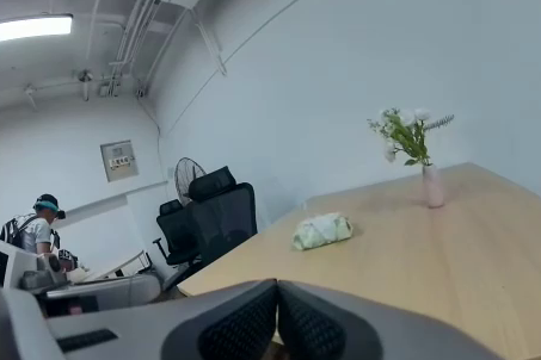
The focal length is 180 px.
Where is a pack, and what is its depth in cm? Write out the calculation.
Pixel: (323, 233)
Endpoints: (292, 238), (349, 222)
Apparent size = sqrt((349 - 292)^2 + (238 - 222)^2) = 59 px
True size ≈ 16.2 cm
Depth = focal length * true size / apparent size = 180 * 16.2 / 59 = 49.4 cm
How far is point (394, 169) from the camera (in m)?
0.923
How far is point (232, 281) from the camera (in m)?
0.452
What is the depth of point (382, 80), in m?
0.817
